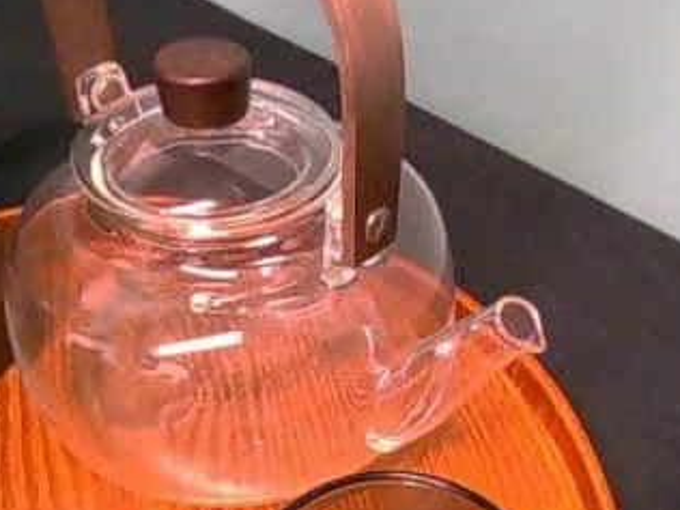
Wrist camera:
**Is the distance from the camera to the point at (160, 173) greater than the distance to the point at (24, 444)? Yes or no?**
no

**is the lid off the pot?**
no, it's on

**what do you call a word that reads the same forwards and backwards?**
a palindrome

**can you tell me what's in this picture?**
a clear glass teapot with a brown handle and lid knob sits on an orange-brown wooden tray on a black surface, with the rim of something dark and round at the bottom edge.

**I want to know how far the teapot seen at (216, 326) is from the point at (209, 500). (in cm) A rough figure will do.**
Around 6 cm.

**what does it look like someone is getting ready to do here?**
it looks like a tea setup is being handled or arranged on a tray.

